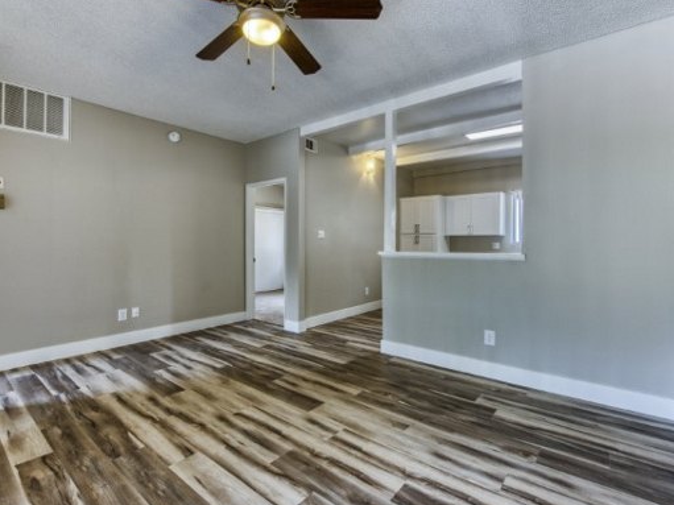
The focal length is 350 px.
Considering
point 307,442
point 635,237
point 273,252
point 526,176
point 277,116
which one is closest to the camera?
point 307,442

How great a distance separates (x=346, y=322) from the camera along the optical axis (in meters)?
5.13

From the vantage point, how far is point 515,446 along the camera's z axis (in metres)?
2.05

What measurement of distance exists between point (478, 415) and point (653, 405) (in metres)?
1.17

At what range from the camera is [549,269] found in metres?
2.79

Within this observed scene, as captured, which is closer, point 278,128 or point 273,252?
point 278,128

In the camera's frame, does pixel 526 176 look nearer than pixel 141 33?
No

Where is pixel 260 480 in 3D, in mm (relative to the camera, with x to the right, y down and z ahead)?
(-382, 1135, 1741)

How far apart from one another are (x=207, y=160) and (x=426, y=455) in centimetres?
431

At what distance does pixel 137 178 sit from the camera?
4064 mm

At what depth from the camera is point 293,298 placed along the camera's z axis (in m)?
4.63

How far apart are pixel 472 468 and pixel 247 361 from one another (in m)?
2.28

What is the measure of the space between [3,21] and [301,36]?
199 cm

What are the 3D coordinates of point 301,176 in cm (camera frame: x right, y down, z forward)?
(-47, -99, 459)

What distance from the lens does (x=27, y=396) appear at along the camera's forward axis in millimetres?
2641

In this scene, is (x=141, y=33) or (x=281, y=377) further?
(x=281, y=377)

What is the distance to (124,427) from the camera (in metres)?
2.22

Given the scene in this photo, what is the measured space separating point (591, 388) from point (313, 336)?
9.15 ft

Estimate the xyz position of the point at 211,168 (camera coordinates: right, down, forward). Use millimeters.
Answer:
(-1715, -1150, 4804)

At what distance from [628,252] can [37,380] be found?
4.71m

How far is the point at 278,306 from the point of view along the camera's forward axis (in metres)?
6.59

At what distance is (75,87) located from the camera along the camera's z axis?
329 centimetres

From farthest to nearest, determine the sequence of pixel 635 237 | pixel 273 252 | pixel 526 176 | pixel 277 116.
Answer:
1. pixel 273 252
2. pixel 277 116
3. pixel 526 176
4. pixel 635 237
